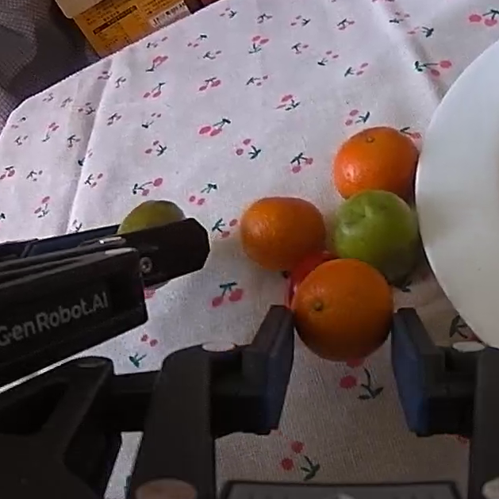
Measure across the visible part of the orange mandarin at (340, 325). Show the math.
Physical size ≈ 2.5 cm
Edge pixels: (337, 361), (346, 259)
Size in pixels = √((346 - 337)² + (361 - 259)²) = 102 px
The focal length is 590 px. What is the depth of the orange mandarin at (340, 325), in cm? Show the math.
Distance = focal length × physical size / size in pixels = 590 × 2.5 / 102 = 14.5 cm
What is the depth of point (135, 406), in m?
0.084
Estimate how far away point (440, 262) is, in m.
0.181
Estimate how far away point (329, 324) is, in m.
0.134
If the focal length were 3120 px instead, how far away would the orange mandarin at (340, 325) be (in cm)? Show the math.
Distance = focal length × physical size / size in pixels = 3120 × 2.5 / 102 = 76.5 cm
